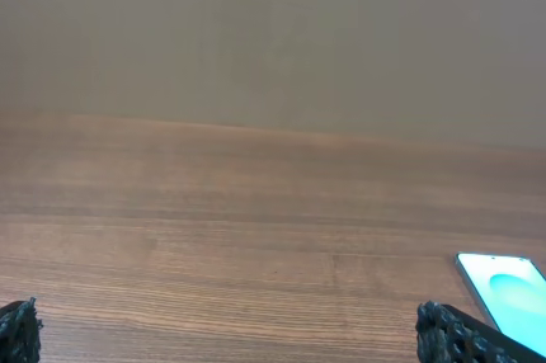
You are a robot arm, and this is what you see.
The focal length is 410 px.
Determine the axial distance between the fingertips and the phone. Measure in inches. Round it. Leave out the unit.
7
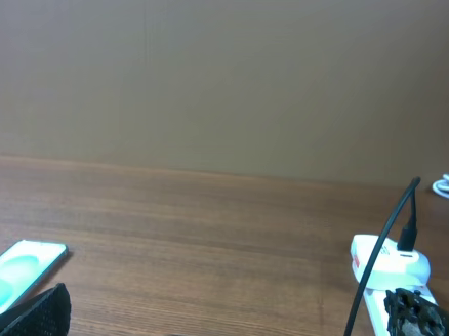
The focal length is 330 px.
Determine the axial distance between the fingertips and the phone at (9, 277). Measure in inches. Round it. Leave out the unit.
8
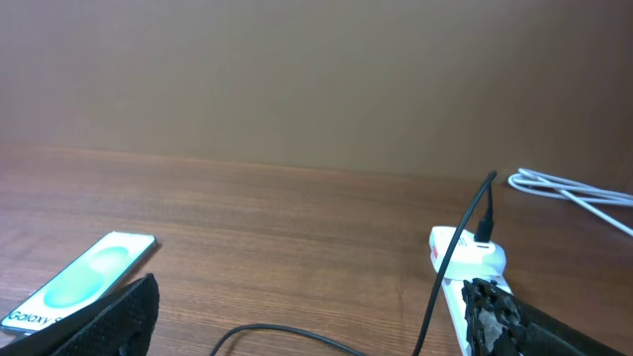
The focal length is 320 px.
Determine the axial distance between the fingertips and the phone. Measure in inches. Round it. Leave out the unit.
7
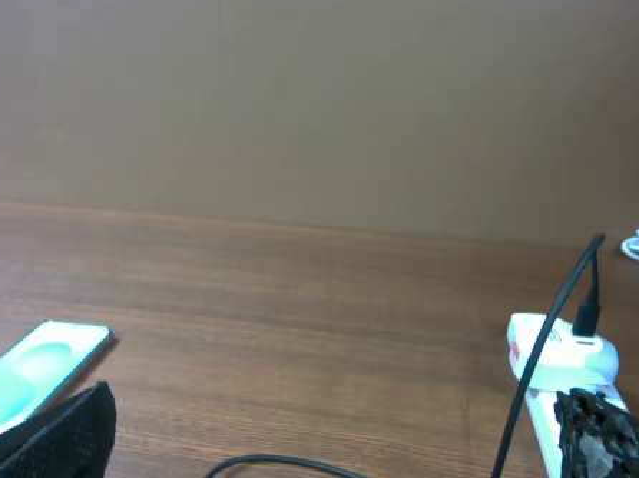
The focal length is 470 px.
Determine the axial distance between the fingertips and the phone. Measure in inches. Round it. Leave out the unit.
7
